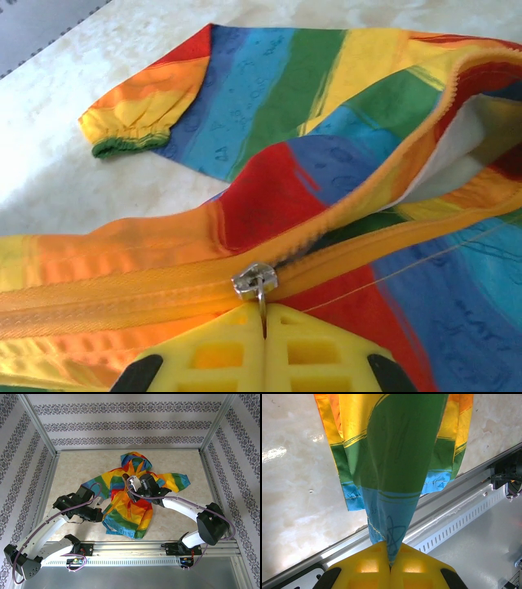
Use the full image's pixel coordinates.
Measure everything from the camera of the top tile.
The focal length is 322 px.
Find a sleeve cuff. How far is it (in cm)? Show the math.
Position in the image: (131, 135)
Edges: (89, 143), (203, 79)
Size in pixels = sqrt((203 - 89)^2 + (143 - 79)^2) = 131 px
Real size: about 13.3 cm
Distance from the camera = focal length * real size / size in pixels = 322 * 13.3 / 131 = 32.7 cm
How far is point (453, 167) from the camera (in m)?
0.232
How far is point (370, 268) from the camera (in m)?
0.201
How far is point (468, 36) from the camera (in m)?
0.283
